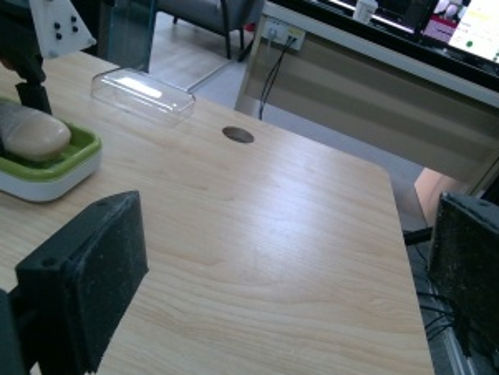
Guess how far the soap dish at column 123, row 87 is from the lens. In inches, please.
Looks like 19.1 in.

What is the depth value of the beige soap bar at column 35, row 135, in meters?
Its depth is about 0.304 m.

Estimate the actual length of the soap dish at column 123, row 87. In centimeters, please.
Around 13.3 cm long.

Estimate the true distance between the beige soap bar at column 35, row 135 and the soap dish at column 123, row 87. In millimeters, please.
Close to 205 mm.

